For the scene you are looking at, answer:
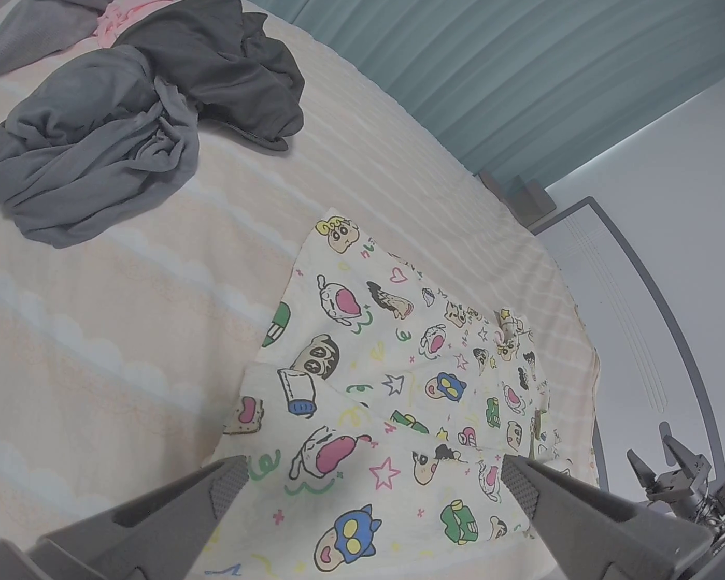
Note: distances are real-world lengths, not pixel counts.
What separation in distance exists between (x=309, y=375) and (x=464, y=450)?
0.18 metres

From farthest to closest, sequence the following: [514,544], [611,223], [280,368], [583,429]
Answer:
[611,223] → [583,429] → [514,544] → [280,368]

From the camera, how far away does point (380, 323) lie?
0.26 metres

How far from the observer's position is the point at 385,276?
11.88 inches

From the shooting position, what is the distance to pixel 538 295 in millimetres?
726

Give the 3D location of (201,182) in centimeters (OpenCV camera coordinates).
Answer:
(-14.4, -10.1, 21.8)

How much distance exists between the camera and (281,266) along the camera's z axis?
0.741 feet

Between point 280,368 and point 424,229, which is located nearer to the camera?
point 280,368

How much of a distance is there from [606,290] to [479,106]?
1.13 metres

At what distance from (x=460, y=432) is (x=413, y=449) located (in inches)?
3.99

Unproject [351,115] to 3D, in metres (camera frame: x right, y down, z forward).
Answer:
(-0.028, -0.392, 0.556)

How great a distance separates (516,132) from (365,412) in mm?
1752

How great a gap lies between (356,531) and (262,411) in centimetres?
10.5

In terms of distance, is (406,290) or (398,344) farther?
(406,290)

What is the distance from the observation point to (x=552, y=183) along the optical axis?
1503 mm

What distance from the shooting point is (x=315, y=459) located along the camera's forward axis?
0.14m

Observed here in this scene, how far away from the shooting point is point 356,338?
0.718 feet

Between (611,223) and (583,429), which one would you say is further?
(611,223)

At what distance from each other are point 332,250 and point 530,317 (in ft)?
2.01

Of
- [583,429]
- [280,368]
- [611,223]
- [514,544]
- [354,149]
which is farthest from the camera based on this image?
[611,223]

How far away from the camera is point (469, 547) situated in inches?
7.21

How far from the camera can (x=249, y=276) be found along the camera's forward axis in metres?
0.20

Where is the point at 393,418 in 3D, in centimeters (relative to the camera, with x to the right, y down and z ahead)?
(2.6, 11.0, 21.3)
